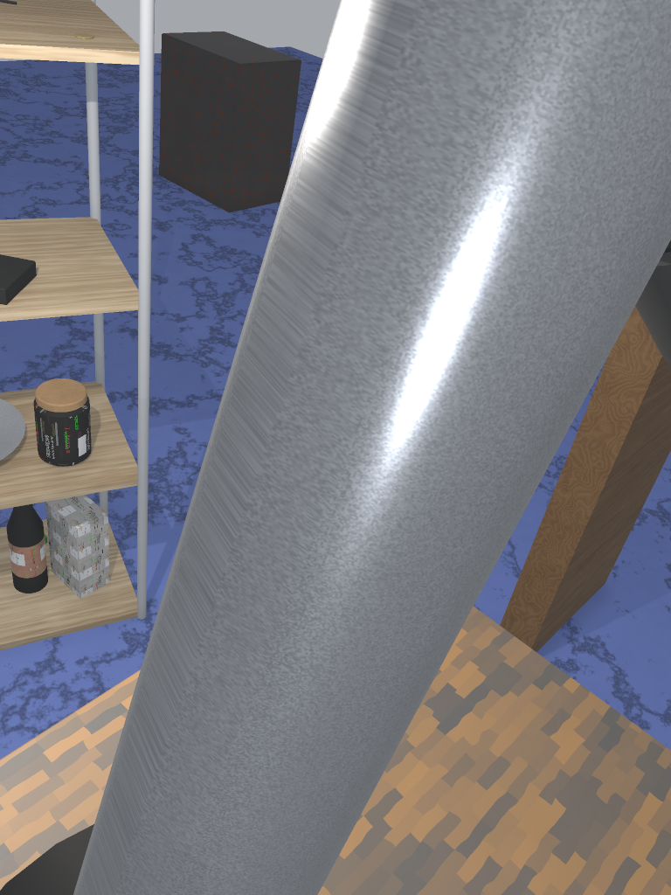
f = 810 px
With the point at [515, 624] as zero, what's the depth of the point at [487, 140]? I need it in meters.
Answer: That's about -1.392 metres.
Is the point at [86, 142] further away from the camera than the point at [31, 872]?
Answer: yes
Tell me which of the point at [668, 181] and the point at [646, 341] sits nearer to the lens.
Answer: The nearer one is the point at [668, 181].
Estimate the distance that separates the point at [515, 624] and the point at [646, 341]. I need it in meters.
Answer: Estimated: 0.607 metres.
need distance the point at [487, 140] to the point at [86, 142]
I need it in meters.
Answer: approx 3.772 metres
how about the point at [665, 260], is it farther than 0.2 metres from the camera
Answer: yes
